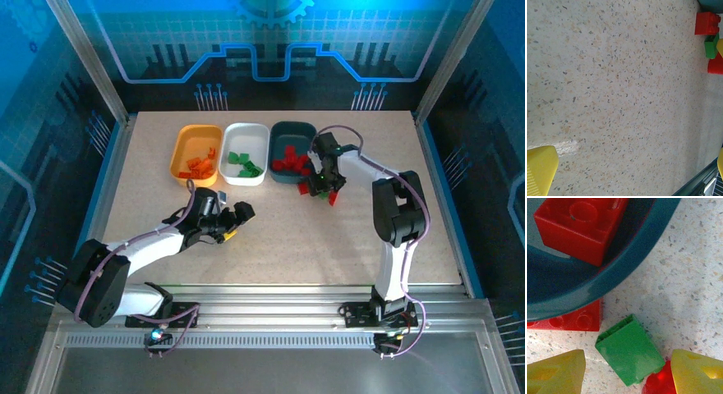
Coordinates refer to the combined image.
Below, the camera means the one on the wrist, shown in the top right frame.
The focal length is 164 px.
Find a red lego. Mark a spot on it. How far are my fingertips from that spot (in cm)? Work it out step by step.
Where the fingertips would meet: pixel (637, 155), depth ≈ 9.3 cm
Red lego: pixel (707, 23), depth ≈ 24.4 cm
Forward = object depth − fingertip depth = 24.4 − 9.3 = 15.1 cm
Right of the fingertips ≈ 10.8 cm
Down from the fingertips ≈ -14.2 cm
Distance = √(forward² + right² + down²) = √(15.1² + 10.8² + (-14.2)²) = 23.4 cm
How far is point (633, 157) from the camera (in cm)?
20.4
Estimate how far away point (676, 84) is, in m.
0.248
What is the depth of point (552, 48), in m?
0.108
